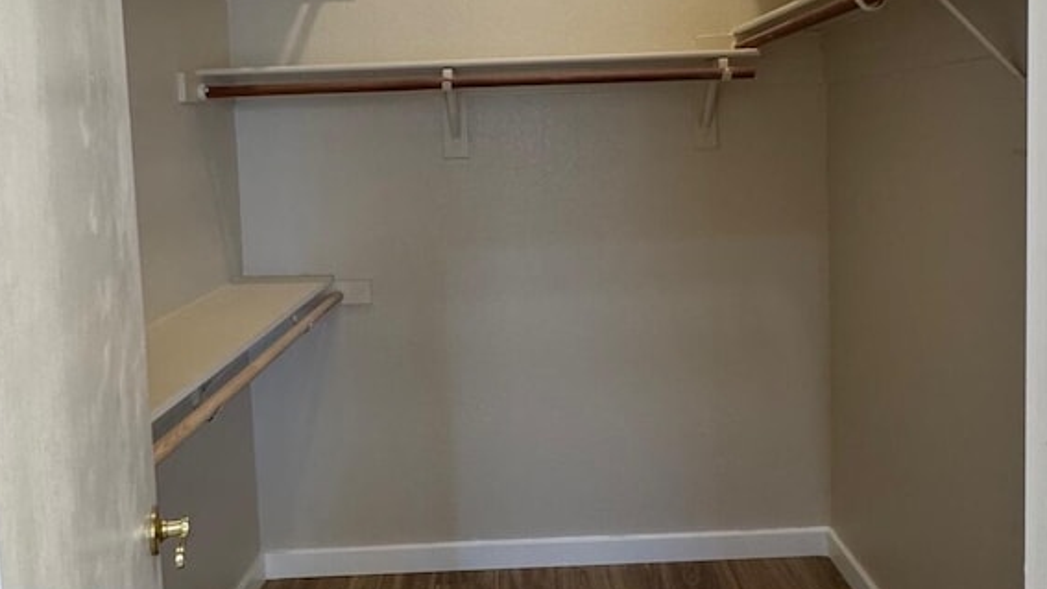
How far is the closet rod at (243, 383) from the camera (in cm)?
152.9
